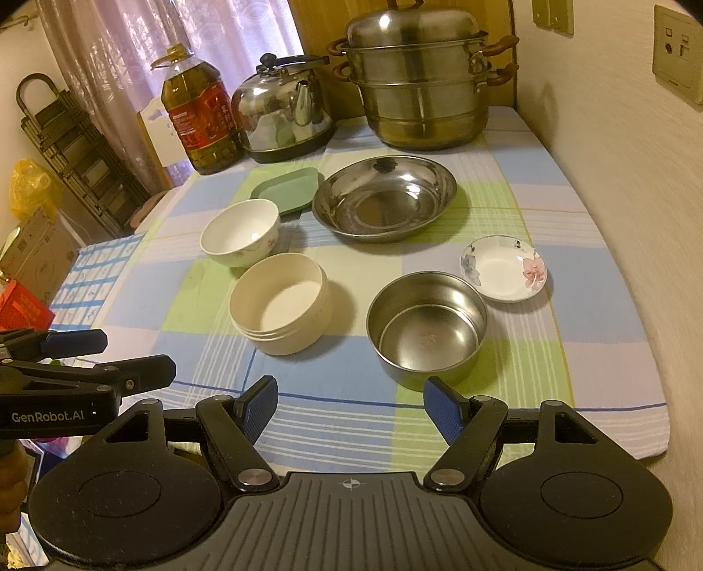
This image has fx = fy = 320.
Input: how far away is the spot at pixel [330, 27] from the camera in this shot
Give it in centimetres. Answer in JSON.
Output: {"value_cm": 56.9}
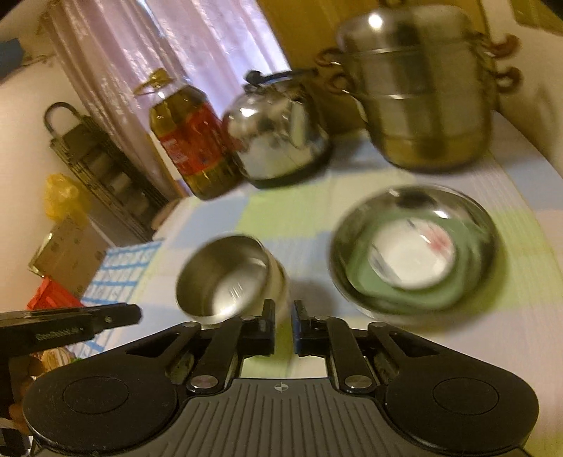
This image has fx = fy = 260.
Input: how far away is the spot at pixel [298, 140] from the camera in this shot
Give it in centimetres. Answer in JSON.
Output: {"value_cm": 46.7}
